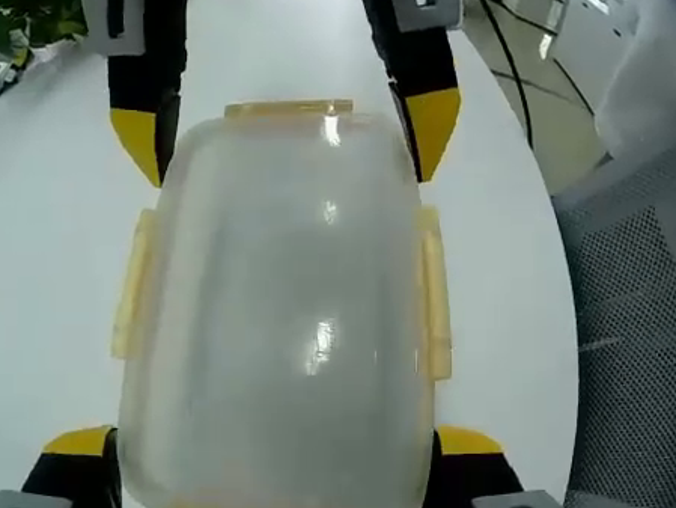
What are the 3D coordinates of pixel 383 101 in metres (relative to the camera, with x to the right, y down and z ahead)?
(0.042, -0.129, 0.249)

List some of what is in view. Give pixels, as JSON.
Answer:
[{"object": "clear plastic container", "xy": [277, 324]}, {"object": "grey mesh chair", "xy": [655, 309]}]

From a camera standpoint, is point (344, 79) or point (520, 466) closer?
point (520, 466)

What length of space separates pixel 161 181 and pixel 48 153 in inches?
11.03

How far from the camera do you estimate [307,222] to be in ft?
0.410

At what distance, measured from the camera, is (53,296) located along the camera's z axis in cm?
17.0

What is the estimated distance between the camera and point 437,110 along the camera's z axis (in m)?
0.106

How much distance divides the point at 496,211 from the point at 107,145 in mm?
336

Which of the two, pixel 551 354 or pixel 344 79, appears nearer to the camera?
pixel 551 354

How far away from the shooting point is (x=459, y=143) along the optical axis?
0.233m

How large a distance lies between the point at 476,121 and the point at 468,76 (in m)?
0.079

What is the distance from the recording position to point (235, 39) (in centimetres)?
30.2

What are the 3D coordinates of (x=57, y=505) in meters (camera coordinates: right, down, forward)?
(-0.062, 0.058, 0.033)

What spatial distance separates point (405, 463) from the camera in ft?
0.288

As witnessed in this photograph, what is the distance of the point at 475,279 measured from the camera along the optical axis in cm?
18.6

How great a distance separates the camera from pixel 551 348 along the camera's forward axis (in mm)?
169

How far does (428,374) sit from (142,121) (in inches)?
5.62
